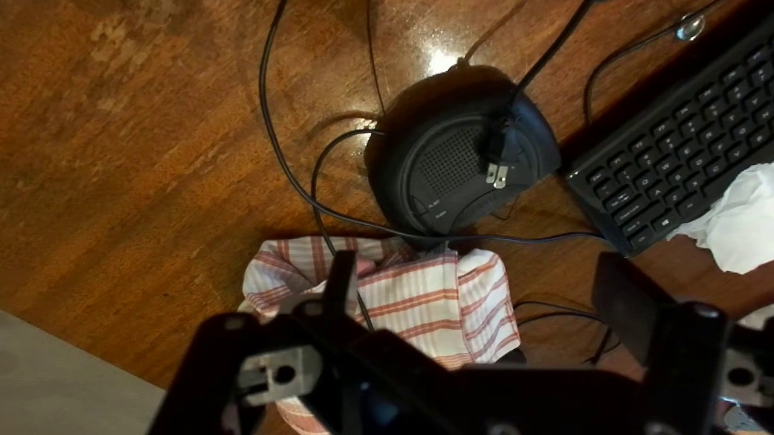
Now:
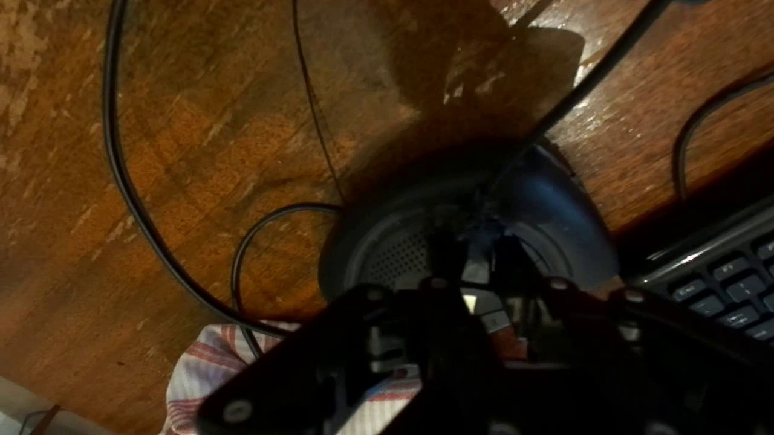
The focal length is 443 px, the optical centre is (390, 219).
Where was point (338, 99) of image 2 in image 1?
[388, 57]
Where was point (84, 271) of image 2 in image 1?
[156, 203]
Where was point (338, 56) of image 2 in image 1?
[392, 27]
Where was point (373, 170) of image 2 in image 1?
[405, 108]
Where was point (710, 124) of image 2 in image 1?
[602, 77]
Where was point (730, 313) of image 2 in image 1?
[619, 193]
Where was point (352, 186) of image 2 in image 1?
[389, 121]
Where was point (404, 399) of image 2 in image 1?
[431, 266]
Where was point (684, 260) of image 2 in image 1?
[594, 158]
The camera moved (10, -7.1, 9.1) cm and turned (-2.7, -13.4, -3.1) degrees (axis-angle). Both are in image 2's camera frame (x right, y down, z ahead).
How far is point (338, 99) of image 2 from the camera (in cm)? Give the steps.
In image 1: (388, 57)
Lens distortion: small
With the camera's turn undone = (388, 57) rotated by (2.7, 13.4, 3.1) degrees = (504, 31)
Disparity in x = 504 - 338 = 166 px
Pixels from centre = 504 - 390 = 114 px
Depth = (focal length · move right - pixels from centre · move ahead) / disparity = (443 · 10 - 114 · 9.1) / 166 = (4430 - 1037.4) / 166 = 3392.6 / 166 = 20.4 cm
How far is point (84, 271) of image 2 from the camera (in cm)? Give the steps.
In image 1: (156, 203)
Lens distortion: small
With the camera's turn undone = (156, 203) rotated by (2.7, 13.4, 3.1) degrees = (277, 175)
Disparity in x = 277 - 84 = 193 px
Pixels from centre = 277 - 390 = -113 px
Depth = (focal length · move right - pixels from centre · move ahead) / disparity = (443 · 10 - (-113) · 9.1) / 193 = (4430 - (-1028.3)) / 193 = 5458.3 / 193 = 28.3 cm
